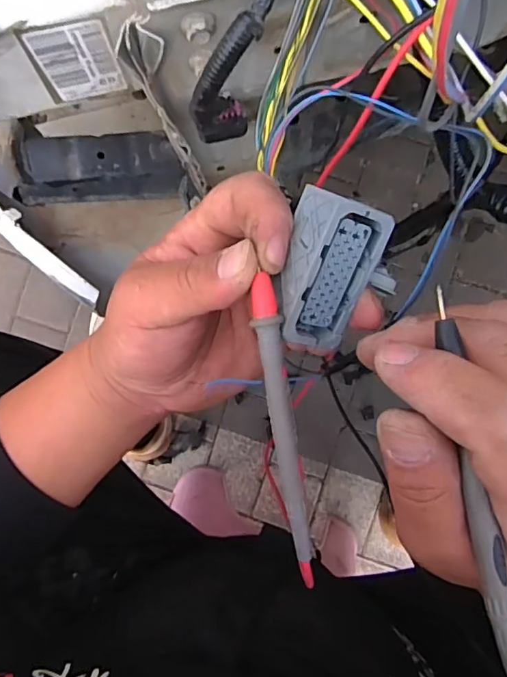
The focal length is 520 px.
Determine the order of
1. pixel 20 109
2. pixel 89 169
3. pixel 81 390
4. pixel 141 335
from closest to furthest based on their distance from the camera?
pixel 141 335 < pixel 81 390 < pixel 20 109 < pixel 89 169

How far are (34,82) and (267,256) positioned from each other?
0.827ft

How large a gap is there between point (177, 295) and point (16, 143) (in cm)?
38.9

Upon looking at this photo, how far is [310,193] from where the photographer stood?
0.738 feet

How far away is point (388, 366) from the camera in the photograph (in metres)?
0.184

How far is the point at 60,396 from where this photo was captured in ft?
0.961

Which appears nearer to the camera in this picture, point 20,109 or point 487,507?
point 487,507

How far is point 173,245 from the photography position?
260 millimetres

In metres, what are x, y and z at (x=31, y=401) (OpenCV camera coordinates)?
(-0.128, 0.036, 0.296)

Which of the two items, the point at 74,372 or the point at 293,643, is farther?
the point at 293,643

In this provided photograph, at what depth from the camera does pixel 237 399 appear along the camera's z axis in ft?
2.936

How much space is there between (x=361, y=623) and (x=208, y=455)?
52.6 cm

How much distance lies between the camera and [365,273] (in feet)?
0.767

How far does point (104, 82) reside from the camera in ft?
1.245

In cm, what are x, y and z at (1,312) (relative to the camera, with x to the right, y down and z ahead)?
(-44.7, -4.5, 91.9)

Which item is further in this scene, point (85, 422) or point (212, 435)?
point (212, 435)

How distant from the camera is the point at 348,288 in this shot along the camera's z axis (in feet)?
0.775

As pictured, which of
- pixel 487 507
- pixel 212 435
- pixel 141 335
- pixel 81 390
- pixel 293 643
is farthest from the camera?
pixel 212 435

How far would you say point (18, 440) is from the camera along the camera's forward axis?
293 mm

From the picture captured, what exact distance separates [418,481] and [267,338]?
8.2 centimetres

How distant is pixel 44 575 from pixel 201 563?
12.1cm

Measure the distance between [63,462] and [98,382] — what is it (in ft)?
0.175

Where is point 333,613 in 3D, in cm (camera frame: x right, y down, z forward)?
(6.1, 21.0, 39.7)
